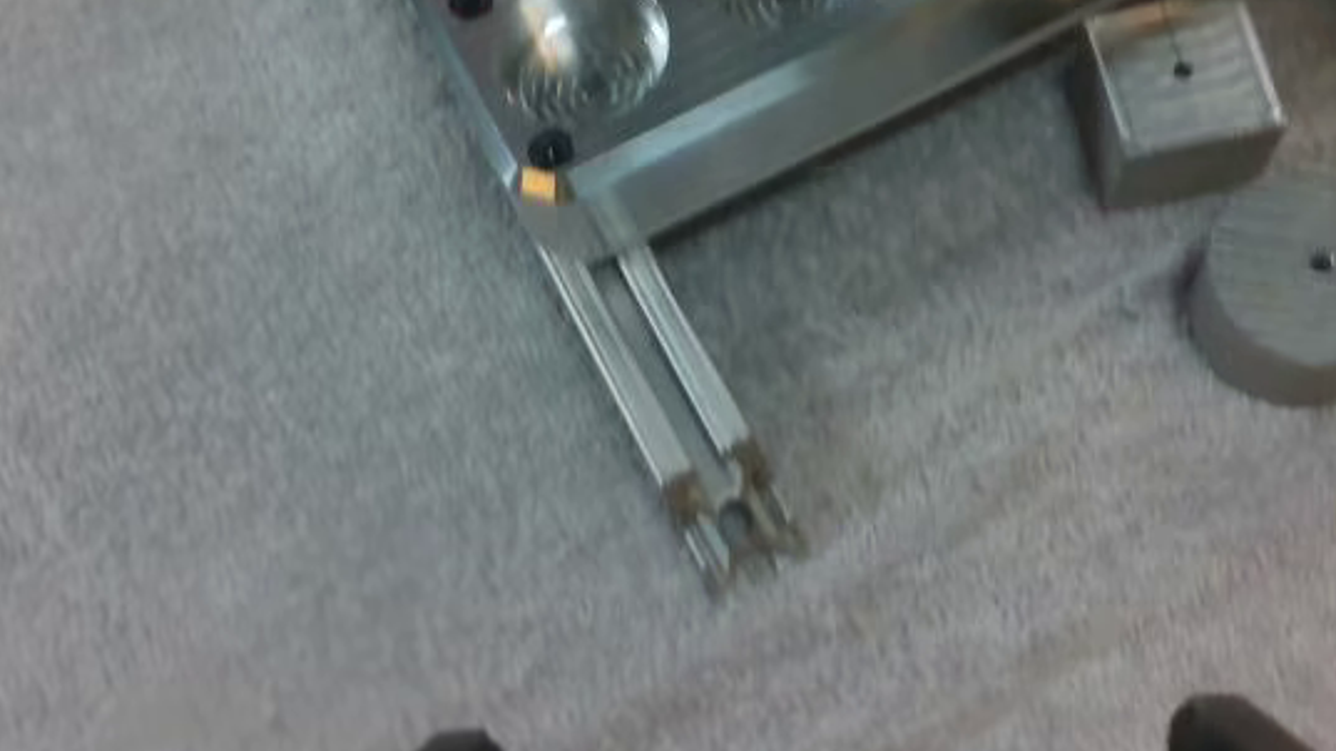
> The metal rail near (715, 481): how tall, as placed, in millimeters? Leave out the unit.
23
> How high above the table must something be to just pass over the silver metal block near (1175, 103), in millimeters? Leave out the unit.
29
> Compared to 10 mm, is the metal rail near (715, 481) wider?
Yes.
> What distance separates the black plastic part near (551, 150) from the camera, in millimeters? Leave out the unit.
339
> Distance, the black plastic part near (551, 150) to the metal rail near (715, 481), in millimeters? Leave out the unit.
84
